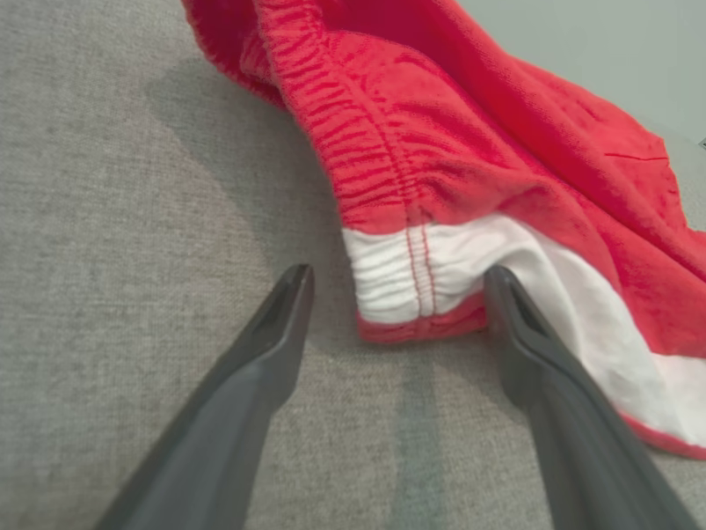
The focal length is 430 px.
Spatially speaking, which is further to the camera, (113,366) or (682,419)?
(682,419)

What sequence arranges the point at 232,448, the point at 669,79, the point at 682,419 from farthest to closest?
the point at 669,79 > the point at 682,419 > the point at 232,448

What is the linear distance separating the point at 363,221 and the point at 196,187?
5.3 cm

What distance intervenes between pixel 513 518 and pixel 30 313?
122 mm

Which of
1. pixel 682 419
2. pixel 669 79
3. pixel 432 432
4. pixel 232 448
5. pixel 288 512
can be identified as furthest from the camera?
pixel 669 79

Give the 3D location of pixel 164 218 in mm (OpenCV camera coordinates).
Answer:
(-48, -12, 113)

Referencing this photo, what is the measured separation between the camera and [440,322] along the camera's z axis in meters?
0.105

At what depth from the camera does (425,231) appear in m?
0.099

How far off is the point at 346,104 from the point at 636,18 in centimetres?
87.0

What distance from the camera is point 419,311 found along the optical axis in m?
0.101

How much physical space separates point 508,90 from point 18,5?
153 millimetres

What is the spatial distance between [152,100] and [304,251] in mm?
67

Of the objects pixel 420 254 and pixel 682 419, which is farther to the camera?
pixel 682 419

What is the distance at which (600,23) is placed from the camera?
68.5 cm

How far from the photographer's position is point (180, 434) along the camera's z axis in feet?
0.215

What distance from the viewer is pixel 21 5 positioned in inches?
5.29

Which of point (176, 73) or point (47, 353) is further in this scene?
point (176, 73)

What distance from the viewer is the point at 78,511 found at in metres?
0.077

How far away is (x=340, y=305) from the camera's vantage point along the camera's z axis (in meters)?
0.119

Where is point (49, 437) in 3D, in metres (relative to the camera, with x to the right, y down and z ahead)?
(-0.055, 0.031, 0.081)

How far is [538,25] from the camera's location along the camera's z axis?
0.669 metres

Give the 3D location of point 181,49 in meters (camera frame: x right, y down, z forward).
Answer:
(-0.060, -0.076, 0.152)

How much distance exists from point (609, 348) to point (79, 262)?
0.134 meters
